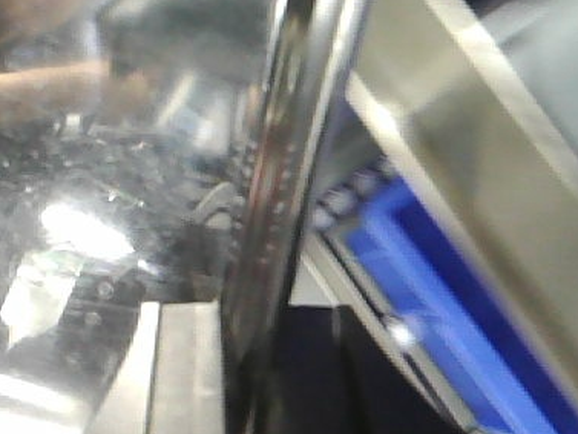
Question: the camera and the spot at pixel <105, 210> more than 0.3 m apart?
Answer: no

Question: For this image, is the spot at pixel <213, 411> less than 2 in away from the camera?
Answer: no

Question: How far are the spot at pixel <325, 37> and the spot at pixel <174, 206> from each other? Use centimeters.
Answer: ~6.1 cm

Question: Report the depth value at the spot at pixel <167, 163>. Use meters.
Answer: ~0.147 m

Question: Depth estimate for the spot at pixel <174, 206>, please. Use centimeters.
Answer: ~14.9 cm

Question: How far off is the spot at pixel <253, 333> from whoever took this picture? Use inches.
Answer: ~4.0 in

